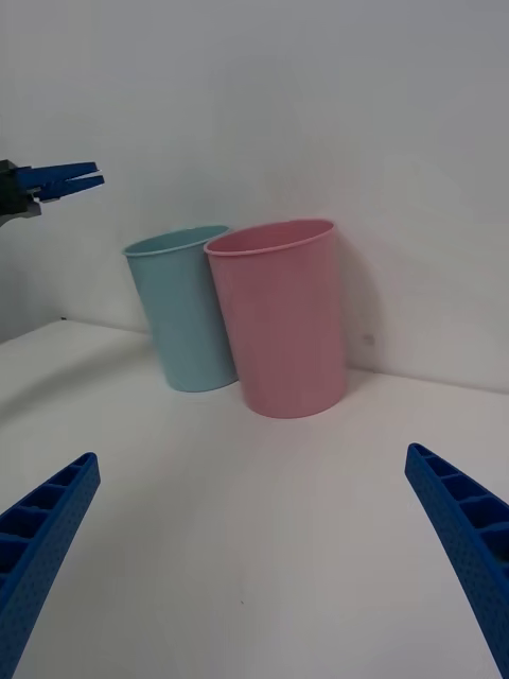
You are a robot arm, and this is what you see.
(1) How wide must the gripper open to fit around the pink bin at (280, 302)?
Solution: 14.1 cm
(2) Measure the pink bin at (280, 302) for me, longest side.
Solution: 26.6 cm
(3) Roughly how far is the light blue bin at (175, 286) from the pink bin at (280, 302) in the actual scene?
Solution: 16.6 cm
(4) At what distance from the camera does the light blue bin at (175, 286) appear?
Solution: 55.9 cm
